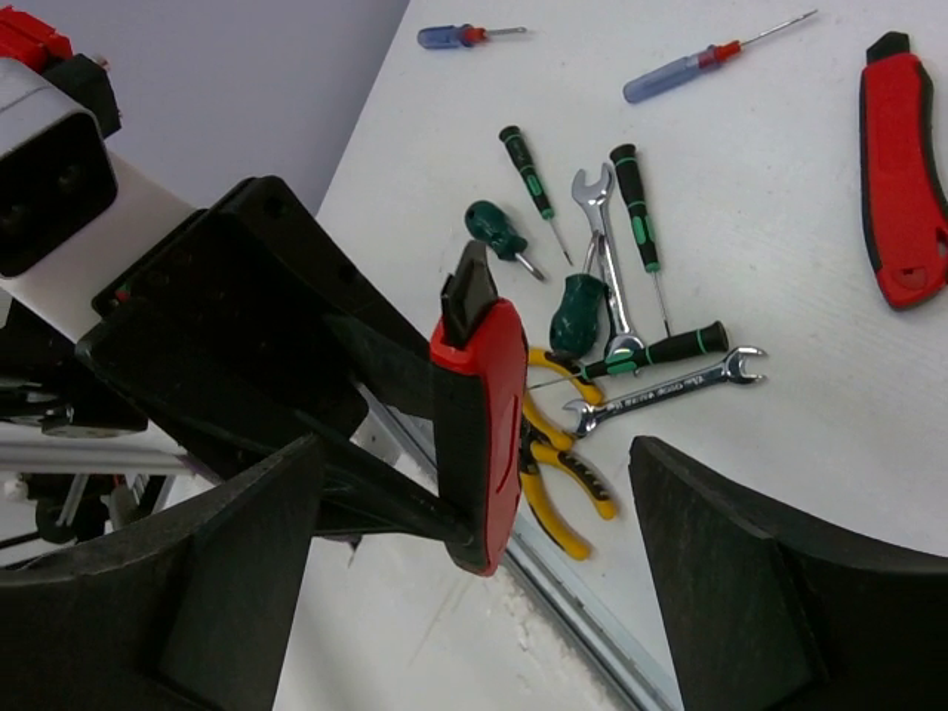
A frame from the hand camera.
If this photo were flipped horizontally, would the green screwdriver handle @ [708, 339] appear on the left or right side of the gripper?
left
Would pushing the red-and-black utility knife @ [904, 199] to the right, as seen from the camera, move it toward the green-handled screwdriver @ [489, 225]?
no
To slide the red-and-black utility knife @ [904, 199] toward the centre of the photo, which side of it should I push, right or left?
right
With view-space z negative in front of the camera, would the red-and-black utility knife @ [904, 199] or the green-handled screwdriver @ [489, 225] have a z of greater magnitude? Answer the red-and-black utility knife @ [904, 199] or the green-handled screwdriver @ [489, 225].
the green-handled screwdriver
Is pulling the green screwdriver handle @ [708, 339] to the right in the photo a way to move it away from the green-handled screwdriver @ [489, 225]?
yes
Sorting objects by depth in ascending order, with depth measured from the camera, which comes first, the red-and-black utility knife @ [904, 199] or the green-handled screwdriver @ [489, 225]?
the red-and-black utility knife
